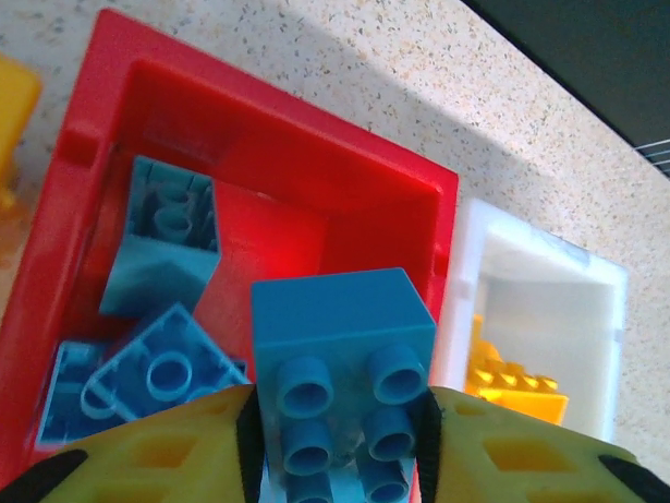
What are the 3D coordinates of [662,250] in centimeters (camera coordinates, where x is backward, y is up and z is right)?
(-41.4, 0.1, 32.3)

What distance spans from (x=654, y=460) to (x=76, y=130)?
509mm

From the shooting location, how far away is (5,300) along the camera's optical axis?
0.476 ft

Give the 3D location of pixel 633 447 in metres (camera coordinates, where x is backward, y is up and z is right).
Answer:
(-0.370, -0.173, 0.263)

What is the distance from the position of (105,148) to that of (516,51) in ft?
0.986

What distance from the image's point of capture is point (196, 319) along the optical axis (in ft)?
0.580

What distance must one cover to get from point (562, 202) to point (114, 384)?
324 mm

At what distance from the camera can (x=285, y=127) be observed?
0.123 meters

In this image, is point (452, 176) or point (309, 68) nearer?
point (452, 176)

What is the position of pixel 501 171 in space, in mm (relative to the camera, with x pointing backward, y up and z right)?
(-288, 54, 114)

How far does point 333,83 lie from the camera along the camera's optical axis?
220 millimetres

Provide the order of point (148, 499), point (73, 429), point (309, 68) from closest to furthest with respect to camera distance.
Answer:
point (148, 499)
point (73, 429)
point (309, 68)

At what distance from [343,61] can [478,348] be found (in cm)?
16.1

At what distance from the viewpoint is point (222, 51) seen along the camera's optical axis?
19.0 centimetres

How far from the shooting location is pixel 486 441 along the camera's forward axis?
0.220ft

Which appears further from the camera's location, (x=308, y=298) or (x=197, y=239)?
(x=197, y=239)

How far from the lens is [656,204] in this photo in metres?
0.410

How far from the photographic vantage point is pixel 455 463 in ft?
0.204

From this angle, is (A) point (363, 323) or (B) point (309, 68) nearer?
(A) point (363, 323)

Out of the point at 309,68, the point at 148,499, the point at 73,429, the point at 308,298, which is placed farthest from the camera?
the point at 309,68

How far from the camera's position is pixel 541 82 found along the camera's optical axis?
31.7cm

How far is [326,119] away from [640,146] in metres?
0.392

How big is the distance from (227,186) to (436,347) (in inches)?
4.30
